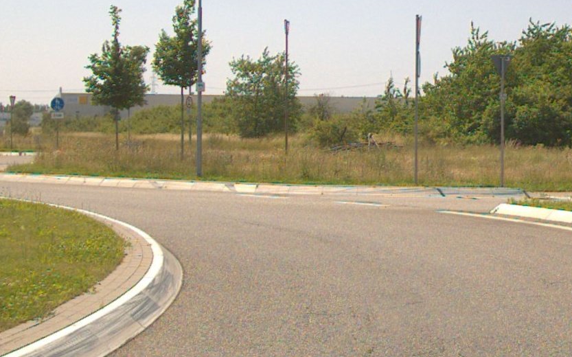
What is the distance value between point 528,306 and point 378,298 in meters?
1.29

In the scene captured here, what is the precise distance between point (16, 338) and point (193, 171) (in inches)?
992

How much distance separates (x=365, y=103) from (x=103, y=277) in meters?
68.7

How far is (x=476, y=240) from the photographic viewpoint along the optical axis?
14.5 m

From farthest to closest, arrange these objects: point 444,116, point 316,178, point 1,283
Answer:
point 444,116, point 316,178, point 1,283

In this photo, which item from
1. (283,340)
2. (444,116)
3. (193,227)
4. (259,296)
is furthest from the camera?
(444,116)

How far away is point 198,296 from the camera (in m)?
9.82

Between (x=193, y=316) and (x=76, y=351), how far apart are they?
1.80 meters

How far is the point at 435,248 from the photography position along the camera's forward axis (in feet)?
44.8

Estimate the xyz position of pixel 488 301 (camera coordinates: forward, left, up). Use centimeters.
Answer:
(959, -176, -103)

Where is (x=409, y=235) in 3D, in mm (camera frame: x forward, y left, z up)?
(15112, -1681, -750)

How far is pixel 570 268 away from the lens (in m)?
11.9

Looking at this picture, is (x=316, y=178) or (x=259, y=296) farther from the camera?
(x=316, y=178)

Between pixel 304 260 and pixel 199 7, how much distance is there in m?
19.4

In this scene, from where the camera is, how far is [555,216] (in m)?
17.8

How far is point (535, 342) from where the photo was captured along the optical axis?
7752mm

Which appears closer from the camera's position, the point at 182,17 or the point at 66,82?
the point at 182,17

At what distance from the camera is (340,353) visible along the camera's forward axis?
744 centimetres

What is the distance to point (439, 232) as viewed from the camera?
1558cm

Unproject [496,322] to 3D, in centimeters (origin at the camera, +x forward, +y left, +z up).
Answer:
(862, -164, -108)

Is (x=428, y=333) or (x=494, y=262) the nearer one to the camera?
(x=428, y=333)

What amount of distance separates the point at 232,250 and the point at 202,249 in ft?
1.19

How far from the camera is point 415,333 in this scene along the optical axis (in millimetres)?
8126
